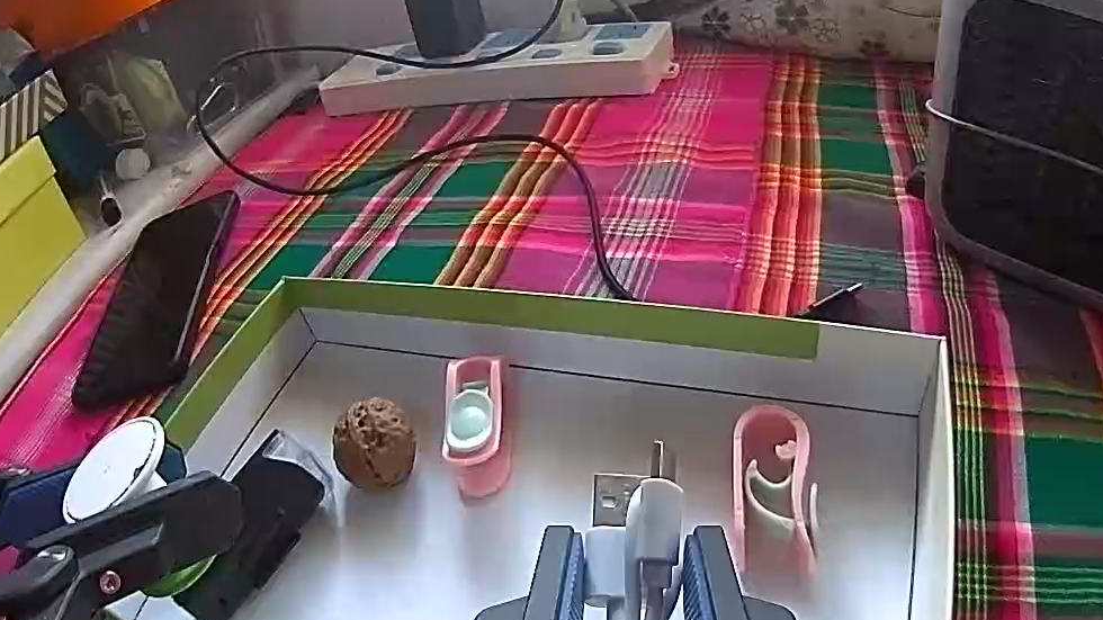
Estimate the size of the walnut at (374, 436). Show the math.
Real span ~ 2.9 cm
Edges: (374, 397), (374, 491)
Span in pixels = 491 - 397 = 94 px
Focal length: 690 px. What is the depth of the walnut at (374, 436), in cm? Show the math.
Distance from the camera = focal length * real span / span in pixels = 690 * 2.9 / 94 = 21.3 cm
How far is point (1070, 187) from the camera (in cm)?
20.3
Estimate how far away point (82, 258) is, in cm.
39.1
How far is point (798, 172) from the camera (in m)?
0.321
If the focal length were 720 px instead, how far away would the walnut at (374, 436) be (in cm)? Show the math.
Distance from the camera = focal length * real span / span in pixels = 720 * 2.9 / 94 = 22.2 cm
